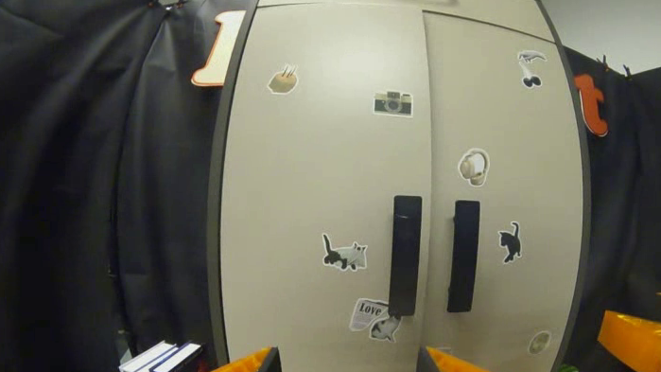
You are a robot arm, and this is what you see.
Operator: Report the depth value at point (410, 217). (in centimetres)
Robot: about 29.8 centimetres
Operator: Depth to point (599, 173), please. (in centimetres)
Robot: about 57.6 centimetres
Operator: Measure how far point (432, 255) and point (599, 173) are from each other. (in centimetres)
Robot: about 67.6 centimetres
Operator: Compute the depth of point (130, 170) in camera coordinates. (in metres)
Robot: about 0.630 metres
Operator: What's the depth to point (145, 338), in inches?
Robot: about 23.5 inches
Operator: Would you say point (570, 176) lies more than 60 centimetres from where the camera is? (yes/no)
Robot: no
